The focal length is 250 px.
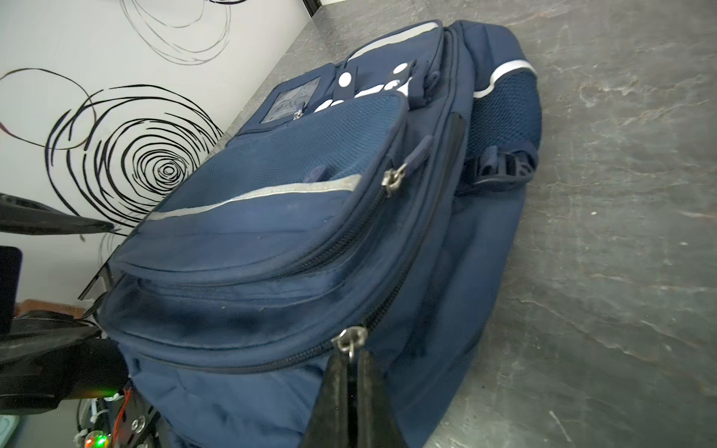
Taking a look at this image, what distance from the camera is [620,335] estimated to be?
16.0 centimetres

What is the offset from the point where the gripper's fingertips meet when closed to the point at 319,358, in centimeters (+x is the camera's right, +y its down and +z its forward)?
(-1.1, 0.0, 0.5)

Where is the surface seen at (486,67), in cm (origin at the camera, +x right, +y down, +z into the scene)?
(11.6, -12.3, 21.3)

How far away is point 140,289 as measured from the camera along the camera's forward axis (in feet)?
0.526

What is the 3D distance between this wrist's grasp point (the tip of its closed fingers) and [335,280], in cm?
2.9

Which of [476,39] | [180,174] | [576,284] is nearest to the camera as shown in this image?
[576,284]

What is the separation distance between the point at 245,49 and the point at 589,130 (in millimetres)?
679

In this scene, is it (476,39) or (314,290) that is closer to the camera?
(314,290)

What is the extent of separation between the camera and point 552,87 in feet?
0.834

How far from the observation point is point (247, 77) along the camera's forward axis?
0.626 m

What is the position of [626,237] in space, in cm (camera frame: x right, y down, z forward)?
(19.9, 1.0, 17.9)

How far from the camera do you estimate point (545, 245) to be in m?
0.199

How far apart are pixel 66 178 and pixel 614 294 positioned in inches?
30.65

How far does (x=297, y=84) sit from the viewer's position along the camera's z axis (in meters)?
0.376

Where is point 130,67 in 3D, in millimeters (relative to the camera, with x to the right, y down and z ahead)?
(-420, -278, 479)

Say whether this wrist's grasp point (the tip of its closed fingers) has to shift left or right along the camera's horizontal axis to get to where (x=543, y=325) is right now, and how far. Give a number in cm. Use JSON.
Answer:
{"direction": "right", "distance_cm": 14.0}

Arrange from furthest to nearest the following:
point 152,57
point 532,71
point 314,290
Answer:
1. point 152,57
2. point 532,71
3. point 314,290

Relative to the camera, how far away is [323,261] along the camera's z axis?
103 millimetres

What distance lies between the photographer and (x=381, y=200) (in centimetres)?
11.0

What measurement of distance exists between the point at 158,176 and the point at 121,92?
16.2cm

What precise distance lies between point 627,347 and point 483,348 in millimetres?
82

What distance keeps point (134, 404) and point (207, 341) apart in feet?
1.066

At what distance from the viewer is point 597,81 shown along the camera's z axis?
0.775 feet

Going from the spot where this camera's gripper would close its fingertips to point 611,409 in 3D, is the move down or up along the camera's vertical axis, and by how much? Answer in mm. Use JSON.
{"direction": "down", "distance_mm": 54}

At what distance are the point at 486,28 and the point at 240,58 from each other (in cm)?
57.0

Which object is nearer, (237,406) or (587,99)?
(237,406)

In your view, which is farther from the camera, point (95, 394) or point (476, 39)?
point (95, 394)
